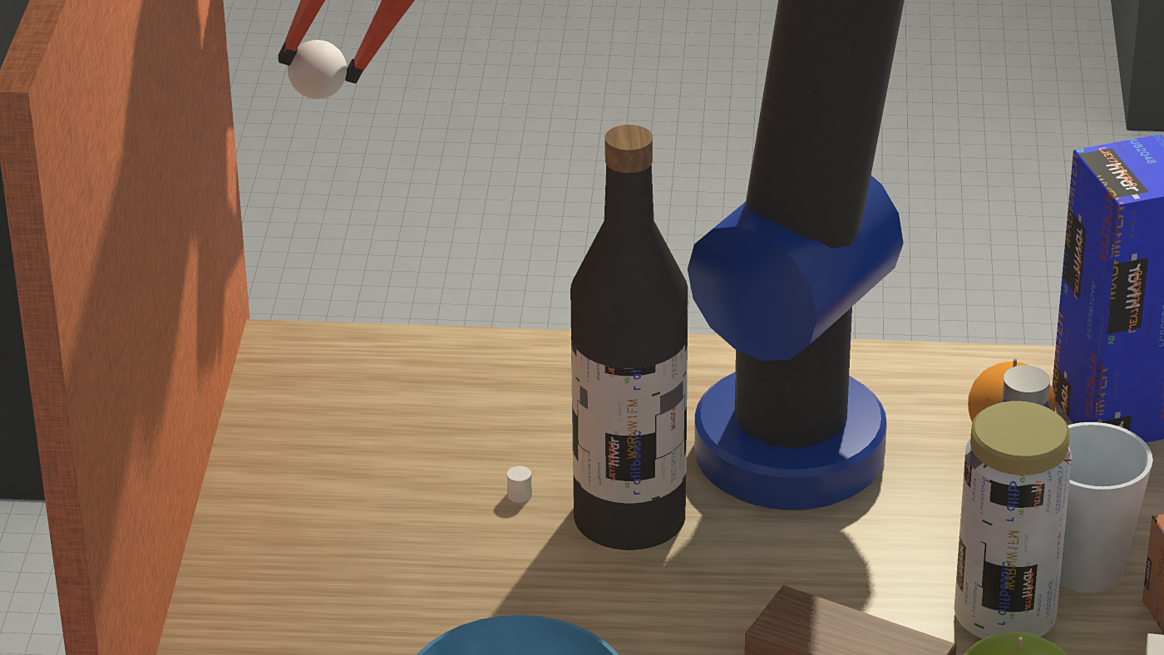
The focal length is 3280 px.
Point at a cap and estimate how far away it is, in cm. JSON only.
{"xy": [519, 484], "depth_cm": 222.4}
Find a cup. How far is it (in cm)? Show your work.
Location: (1102, 504)
Endpoints: (1102, 590), (1110, 425)
Span in pixels = sqrt((1110 - 1102)^2 + (590 - 425)^2) = 165 px
Real span: about 10.8 cm
Distance from the camera = focal length * real span / span in pixels = 3280 * 10.8 / 165 = 214.7 cm
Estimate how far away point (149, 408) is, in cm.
205.9
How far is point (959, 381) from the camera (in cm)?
234.3
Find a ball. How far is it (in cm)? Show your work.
Location: (318, 70)
Endpoints: (304, 96), (331, 44)
Span in pixels = sqrt((331 - 304)^2 + (96 - 44)^2) = 59 px
Real span: about 4.2 cm
Distance from the camera = focal length * real span / span in pixels = 3280 * 4.2 / 59 = 233.5 cm
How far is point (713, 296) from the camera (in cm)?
216.4
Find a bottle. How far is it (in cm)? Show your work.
Location: (628, 364)
Endpoints: (571, 337), (687, 337)
Span in pixels = 687 - 571 = 116 px
Real span: about 7.5 cm
Distance from the camera = focal length * real span / span in pixels = 3280 * 7.5 / 116 = 212.1 cm
